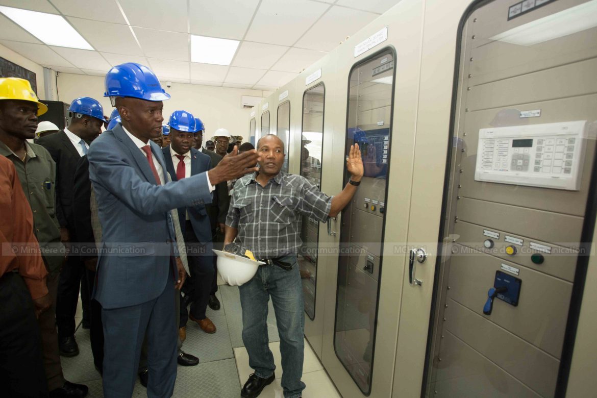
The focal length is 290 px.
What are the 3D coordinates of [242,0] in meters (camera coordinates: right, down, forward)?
(-0.66, -2.31, 3.43)

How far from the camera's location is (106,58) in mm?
5953

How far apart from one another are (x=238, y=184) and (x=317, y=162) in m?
0.66

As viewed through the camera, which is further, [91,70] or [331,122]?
[91,70]

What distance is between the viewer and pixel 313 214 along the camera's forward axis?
1836mm

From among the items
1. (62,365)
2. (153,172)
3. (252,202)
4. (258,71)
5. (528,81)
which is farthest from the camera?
(258,71)

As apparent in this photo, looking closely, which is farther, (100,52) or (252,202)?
(100,52)

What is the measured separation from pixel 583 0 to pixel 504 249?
738 mm

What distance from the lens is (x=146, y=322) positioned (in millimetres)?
1521

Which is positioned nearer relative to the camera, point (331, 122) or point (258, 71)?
point (331, 122)

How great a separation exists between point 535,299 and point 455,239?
31 centimetres

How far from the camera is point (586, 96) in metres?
0.79

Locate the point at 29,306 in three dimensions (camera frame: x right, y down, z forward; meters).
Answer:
(-1.23, 0.49, 1.35)

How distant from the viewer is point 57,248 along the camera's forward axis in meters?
1.98

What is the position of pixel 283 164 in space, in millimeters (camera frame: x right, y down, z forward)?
(-159, -376, 3209)

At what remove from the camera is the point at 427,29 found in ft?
3.87

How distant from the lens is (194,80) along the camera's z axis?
7613 millimetres

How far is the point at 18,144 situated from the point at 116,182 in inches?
45.9

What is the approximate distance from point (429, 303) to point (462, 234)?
312mm

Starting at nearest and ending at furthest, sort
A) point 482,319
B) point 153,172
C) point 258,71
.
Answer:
point 482,319, point 153,172, point 258,71

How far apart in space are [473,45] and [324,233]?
1.43m

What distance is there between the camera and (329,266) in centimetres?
211

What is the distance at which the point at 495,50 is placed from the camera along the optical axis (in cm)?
101
